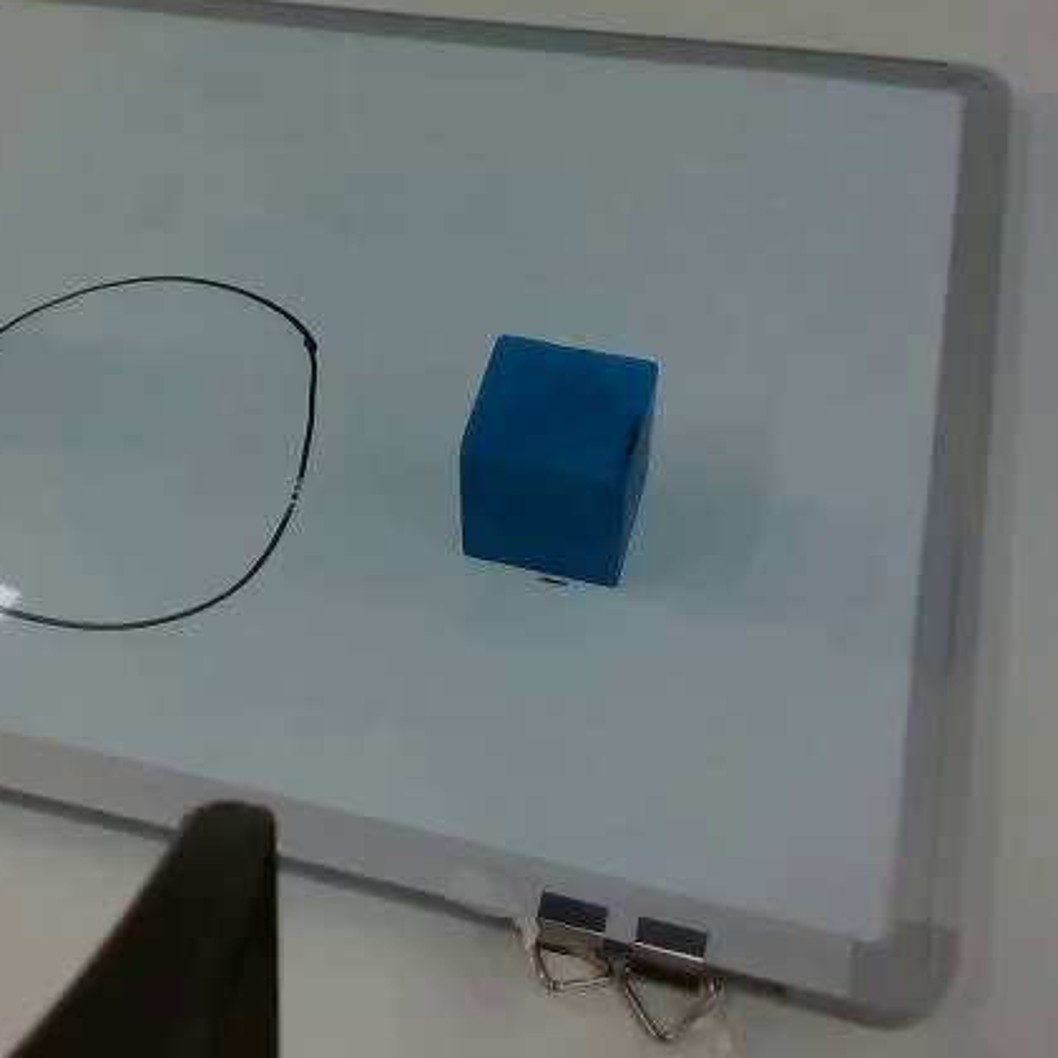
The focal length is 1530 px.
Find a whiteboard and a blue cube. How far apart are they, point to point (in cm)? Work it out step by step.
Whiteboard: at (385, 192), depth ≈ 58.4 cm
Blue cube: at (559, 428), depth ≈ 42.9 cm
Difference across the image ≈ 10.7 cm
Depth difference = 58.4 - 42.9 = 15.5 cm
Distance = sqrt(difference across the image^2 + depth difference^2) = sqrt(10.7^2 + 15.5^2) = 18.8 cm
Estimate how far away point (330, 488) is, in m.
0.489
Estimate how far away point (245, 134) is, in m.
0.616
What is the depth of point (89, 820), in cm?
42.5
